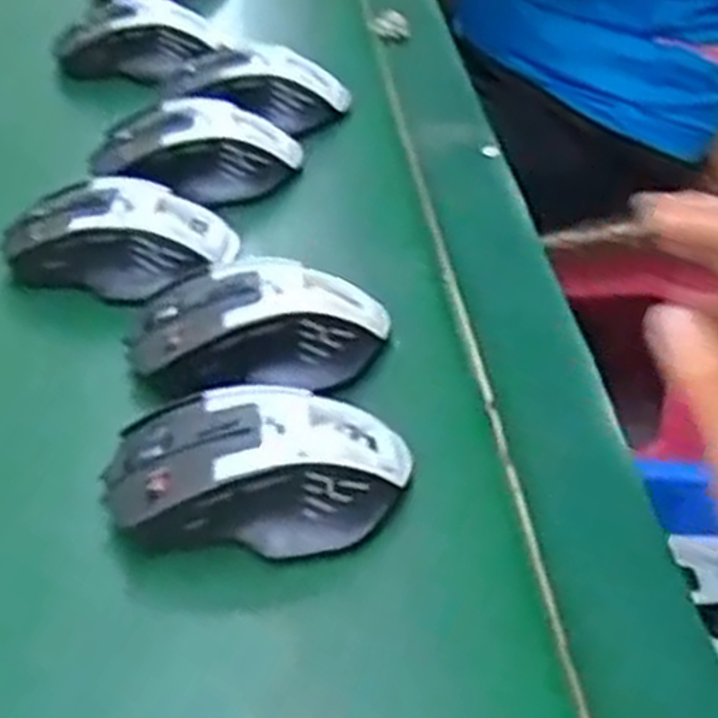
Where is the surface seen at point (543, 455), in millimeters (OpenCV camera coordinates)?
(75, 39, 456)

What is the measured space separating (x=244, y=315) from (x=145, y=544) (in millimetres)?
113

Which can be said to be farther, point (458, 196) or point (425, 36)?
point (425, 36)

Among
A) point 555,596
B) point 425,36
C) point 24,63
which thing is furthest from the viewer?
point 24,63

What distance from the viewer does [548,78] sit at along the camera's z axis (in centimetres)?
100.9

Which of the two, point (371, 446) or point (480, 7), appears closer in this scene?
point (371, 446)

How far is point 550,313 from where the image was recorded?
1.684 feet

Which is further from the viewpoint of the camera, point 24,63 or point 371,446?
point 24,63

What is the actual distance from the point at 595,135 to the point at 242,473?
0.693 metres

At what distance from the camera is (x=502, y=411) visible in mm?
477

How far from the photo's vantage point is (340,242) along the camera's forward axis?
0.613 meters

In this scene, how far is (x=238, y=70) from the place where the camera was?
0.670 meters

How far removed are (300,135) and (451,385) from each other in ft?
0.798

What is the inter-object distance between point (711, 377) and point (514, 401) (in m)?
0.108

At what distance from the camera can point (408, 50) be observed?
74.6 cm

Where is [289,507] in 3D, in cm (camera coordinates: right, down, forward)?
(-2.6, 5.6, 41.5)

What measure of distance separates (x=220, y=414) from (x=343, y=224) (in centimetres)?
22.3

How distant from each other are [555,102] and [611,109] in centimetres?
4.9

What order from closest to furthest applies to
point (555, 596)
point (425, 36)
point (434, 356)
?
point (555, 596)
point (434, 356)
point (425, 36)

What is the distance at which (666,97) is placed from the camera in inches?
39.04

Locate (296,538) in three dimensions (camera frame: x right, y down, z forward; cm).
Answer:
(-2.3, 6.7, 41.7)

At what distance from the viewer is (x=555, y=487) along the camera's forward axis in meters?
0.444

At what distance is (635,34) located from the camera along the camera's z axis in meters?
0.969
